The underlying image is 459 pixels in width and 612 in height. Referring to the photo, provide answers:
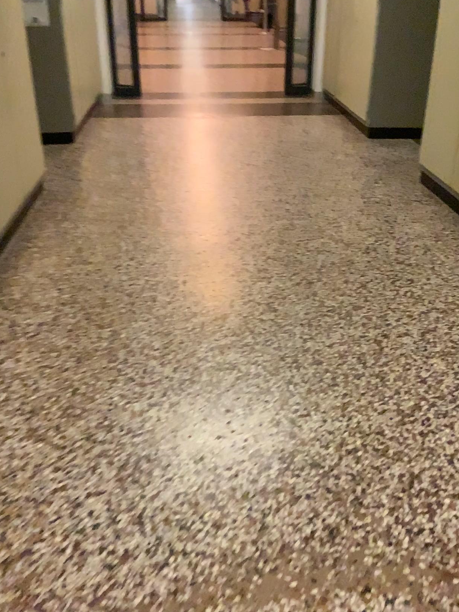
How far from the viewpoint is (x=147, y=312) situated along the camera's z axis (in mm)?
2719

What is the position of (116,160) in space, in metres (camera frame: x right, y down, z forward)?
(-0.91, -1.17, 4.81)

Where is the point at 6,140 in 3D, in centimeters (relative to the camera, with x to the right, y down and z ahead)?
(-119, -88, 319)

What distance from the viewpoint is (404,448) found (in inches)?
76.7

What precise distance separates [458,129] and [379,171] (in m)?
1.10

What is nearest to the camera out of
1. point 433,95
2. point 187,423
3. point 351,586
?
point 351,586

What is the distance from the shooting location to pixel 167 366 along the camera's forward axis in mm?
2355

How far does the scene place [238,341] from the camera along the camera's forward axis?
2.51m

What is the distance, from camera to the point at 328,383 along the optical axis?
7.42 ft

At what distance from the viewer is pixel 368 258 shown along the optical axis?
3208 mm

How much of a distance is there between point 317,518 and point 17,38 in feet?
10.5

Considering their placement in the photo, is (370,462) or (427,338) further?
(427,338)

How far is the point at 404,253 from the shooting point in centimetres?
327

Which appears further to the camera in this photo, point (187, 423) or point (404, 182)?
point (404, 182)

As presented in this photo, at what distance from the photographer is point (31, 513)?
173cm

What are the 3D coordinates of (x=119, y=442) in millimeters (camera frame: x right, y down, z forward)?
(-356, 442, 1977)

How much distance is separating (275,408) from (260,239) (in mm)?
1518

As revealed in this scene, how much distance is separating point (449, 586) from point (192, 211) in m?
2.79

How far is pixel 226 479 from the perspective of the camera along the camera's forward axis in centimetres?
184

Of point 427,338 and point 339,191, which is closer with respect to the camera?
point 427,338

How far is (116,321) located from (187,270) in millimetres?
578

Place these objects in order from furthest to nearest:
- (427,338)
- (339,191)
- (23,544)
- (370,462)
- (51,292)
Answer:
(339,191)
(51,292)
(427,338)
(370,462)
(23,544)

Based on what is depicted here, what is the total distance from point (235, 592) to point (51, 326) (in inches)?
58.5
